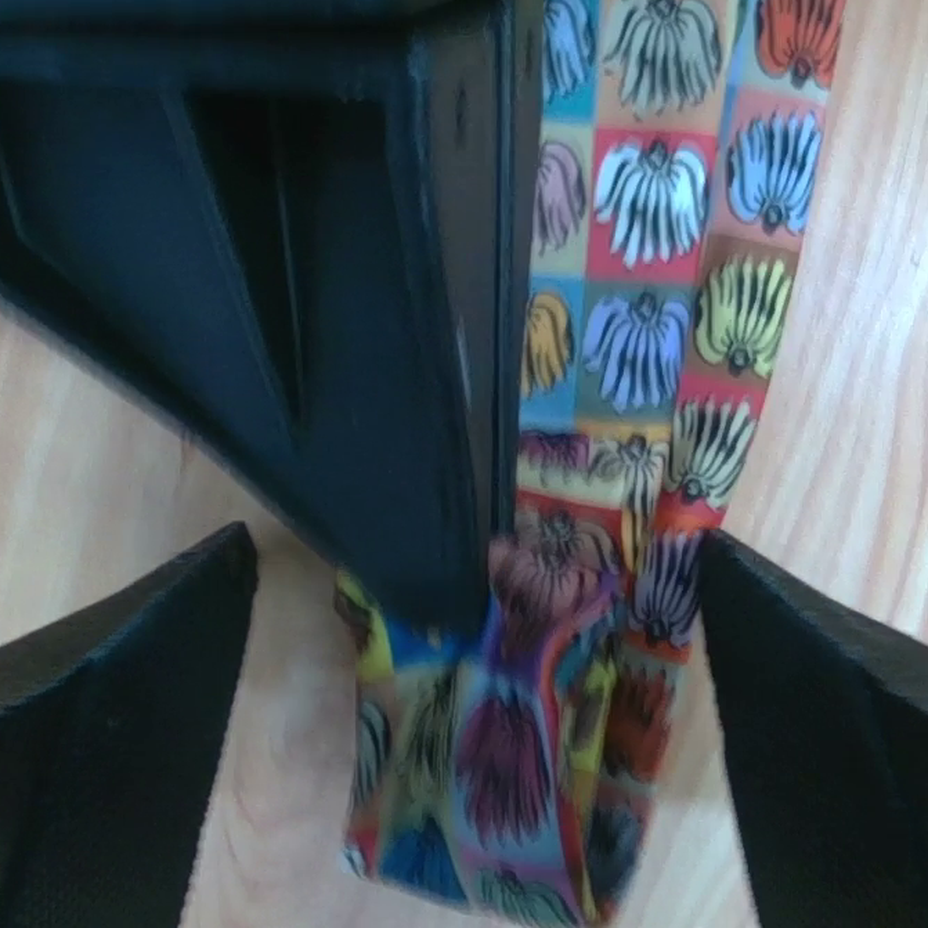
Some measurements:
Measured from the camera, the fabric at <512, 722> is 12.2 cm away.
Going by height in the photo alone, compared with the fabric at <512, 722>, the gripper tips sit higher.
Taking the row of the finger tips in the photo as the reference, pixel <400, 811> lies below it.
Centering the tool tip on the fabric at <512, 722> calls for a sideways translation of 0.6 cm to the right.
